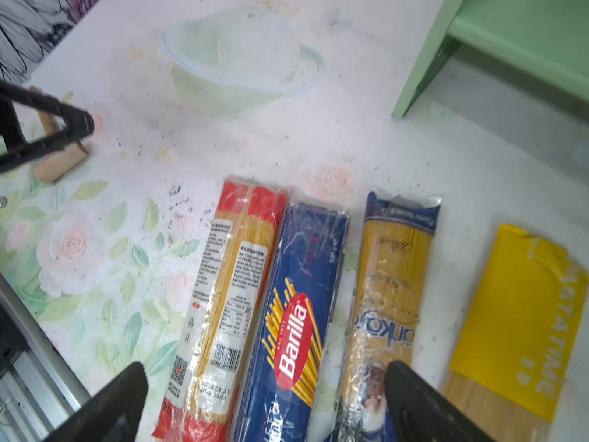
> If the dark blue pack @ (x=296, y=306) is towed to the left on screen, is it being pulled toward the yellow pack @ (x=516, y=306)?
No
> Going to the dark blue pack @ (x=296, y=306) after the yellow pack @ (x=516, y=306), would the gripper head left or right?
Left
